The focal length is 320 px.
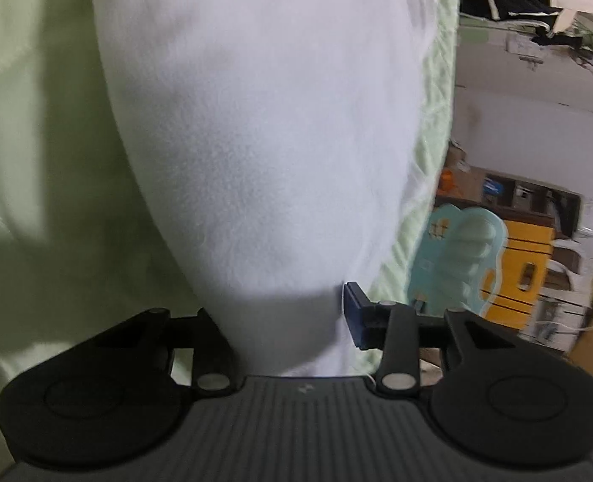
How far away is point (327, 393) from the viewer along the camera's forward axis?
0.209 feet

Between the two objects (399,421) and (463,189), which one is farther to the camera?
(463,189)

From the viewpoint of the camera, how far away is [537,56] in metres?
1.555

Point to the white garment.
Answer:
[259,145]

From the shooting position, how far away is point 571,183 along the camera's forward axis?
208.5 centimetres

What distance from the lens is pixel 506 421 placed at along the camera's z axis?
45 millimetres

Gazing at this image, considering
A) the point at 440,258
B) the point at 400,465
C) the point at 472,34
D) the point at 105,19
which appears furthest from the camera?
the point at 472,34

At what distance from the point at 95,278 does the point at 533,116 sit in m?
3.405

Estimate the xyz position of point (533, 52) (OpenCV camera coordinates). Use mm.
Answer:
(1757, -1365, 1533)

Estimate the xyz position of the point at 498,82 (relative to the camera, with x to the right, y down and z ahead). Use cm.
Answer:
(188.5, -144.5, 224.0)

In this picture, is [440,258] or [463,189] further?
[463,189]

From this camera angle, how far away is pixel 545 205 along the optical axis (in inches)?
84.13

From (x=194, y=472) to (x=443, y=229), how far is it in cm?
88.1

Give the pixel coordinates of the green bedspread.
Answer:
[26, 124]

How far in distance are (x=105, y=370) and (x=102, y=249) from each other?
0.056 m

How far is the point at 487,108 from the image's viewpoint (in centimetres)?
253.8

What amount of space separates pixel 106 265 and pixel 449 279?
2.823 feet

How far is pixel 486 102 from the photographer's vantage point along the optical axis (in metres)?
2.532

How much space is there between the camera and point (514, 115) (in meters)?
2.377
